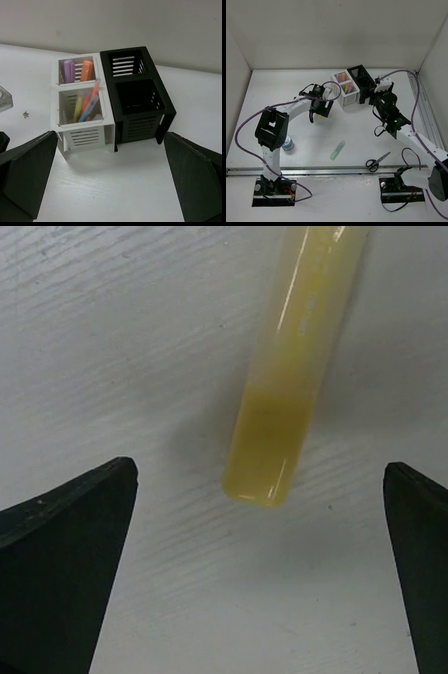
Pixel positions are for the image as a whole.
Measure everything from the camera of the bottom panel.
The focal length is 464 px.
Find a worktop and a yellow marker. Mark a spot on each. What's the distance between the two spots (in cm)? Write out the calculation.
Worktop: at (42, 268), depth: about 14.7 cm
Yellow marker: at (303, 326), depth: about 14.0 cm
Gap across the image: about 8.6 cm
Depth gap = 14.7 - 14.0 = 0.7 cm
Total distance = sqrt(gap across the image^2 + depth gap^2) = sqrt(8.6^2 + 0.7^2) = 8.6 cm
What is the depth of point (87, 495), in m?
0.112
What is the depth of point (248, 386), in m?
0.149
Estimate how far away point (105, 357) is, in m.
0.158
